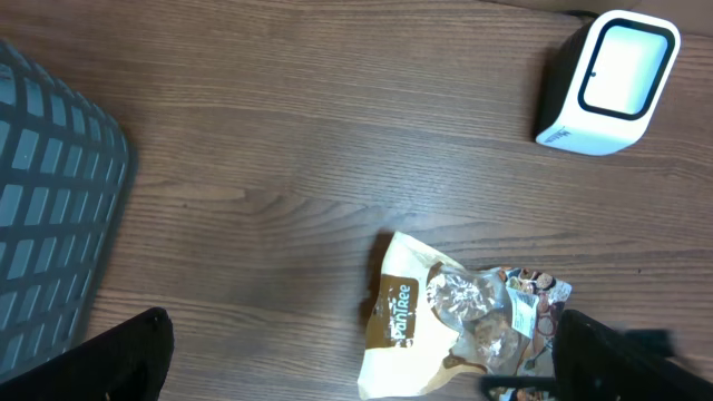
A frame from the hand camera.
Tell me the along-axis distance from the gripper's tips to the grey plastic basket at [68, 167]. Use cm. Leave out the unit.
18.4
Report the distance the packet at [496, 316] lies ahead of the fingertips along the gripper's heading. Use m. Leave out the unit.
0.211
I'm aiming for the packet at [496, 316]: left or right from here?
right
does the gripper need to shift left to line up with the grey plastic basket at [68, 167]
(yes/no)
Yes.
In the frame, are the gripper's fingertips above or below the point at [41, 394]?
Above.
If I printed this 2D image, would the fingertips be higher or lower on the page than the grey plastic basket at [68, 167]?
Lower.
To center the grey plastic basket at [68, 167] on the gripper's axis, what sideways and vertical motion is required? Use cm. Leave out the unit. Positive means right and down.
-22.0, 2.4
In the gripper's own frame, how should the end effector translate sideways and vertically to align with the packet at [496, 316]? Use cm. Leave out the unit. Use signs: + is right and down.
14.2, 19.7
